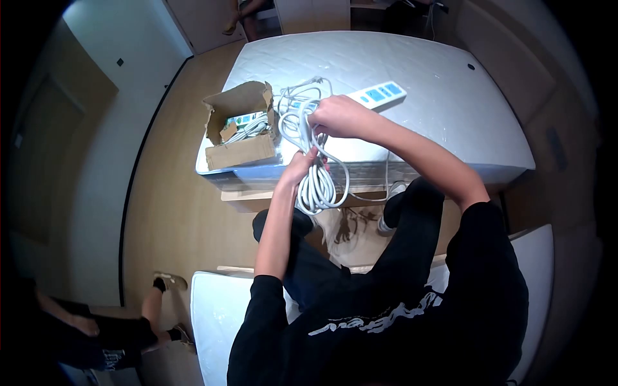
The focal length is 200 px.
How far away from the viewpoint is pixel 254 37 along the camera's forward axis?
1.551 meters

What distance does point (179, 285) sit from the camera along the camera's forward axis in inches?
37.84

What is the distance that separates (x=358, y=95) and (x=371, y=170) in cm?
48.0

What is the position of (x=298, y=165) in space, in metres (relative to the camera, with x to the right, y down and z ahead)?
(-0.017, -0.051, 0.385)

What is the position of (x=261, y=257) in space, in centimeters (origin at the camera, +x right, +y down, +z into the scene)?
(-9.6, 13.6, 38.7)

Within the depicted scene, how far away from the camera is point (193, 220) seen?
1.138 m

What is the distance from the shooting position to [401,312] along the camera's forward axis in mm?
235

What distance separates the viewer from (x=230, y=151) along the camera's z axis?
2.125 ft

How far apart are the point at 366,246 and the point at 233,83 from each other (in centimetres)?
117.9

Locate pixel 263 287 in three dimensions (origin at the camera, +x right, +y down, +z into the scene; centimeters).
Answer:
(-8.9, 19.2, 35.9)

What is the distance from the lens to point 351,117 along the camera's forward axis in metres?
0.280

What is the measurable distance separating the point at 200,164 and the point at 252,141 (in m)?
0.352

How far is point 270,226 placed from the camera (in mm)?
396

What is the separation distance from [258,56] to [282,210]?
107.2 cm

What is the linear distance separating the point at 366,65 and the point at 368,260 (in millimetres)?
1039

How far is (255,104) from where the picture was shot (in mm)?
875

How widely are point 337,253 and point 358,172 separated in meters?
0.498

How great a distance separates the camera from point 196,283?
0.629 metres
